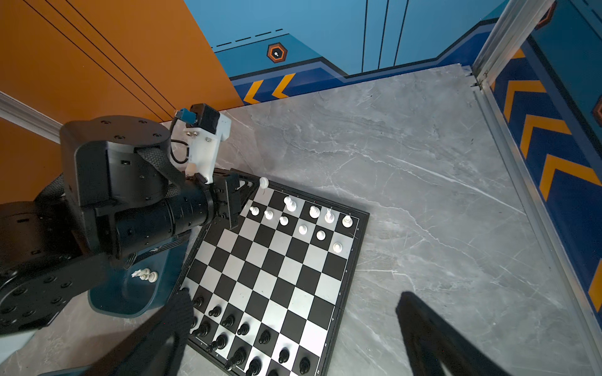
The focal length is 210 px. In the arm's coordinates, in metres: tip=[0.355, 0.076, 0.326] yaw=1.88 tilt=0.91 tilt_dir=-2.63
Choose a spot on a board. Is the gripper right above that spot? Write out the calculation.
Board: at (274, 276)
Going straight down, the gripper lands at: (333, 286)
Error right in the picture ≈ -0.104 m
Error up in the picture ≈ 0.016 m
Picture right, in the arm's axes = (cos(yaw), sin(yaw)) = (cos(1.88), sin(1.88)) = (-0.304, 0.953)
Picture up, in the arm's axes = (-sin(yaw), cos(yaw)) = (-0.953, -0.304)
Move = error right × picture right + error up × picture up = -0.104 × (-0.304, 0.953) + 0.016 × (-0.953, -0.304) = (0.016, -0.104) m
Goal = tip + move = (0.355, 0.076) + (0.016, -0.104) = (0.371, -0.028) m
Length of the move = √(0.016² + (-0.104)²) = 0.105 m
Lined up (within 0.02 m)? 0.105 ≥ 0.02, so no
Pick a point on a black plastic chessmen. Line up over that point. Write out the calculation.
Black plastic chessmen: at (283, 358)
Going straight down, the gripper lands at: (333, 286)
Error right in the picture ≈ -0.082 m
Error up in the picture ≈ -0.093 m
Picture right, in the arm's axes = (cos(yaw), sin(yaw)) = (cos(1.88), sin(1.88)) = (-0.304, 0.953)
Picture up, in the arm's axes = (-sin(yaw), cos(yaw)) = (-0.953, -0.304)
Move = error right × picture right + error up × picture up = -0.082 × (-0.304, 0.953) + (-0.093) × (-0.953, -0.304) = (0.114, -0.050) m
Goal = tip + move = (0.355, 0.076) + (0.114, -0.050) = (0.469, 0.026) m
Length of the move = √(0.114² + (-0.050)²) = 0.124 m
Lined up before moving (within 0.02 m)? 0.124 ≥ 0.02, so no
